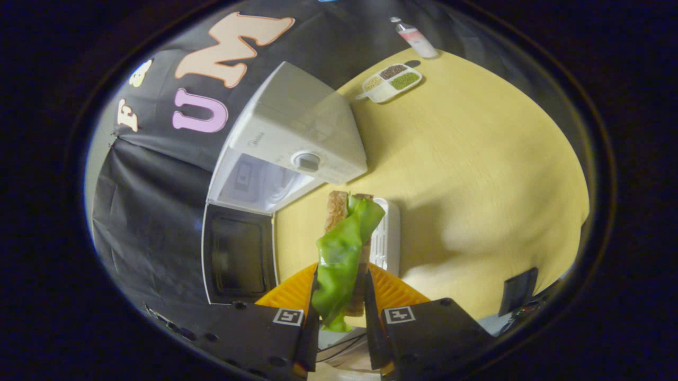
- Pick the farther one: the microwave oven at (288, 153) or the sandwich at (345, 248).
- The microwave oven sits farther back.
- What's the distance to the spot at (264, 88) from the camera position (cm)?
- The spot at (264, 88) sits about 17.3 cm away.
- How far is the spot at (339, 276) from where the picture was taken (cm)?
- About 9.3 cm from the camera.
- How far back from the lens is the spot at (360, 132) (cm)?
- About 36.6 cm.
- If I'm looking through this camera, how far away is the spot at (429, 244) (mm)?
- Close to 209 mm.
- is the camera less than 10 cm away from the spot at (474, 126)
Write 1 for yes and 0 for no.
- 0
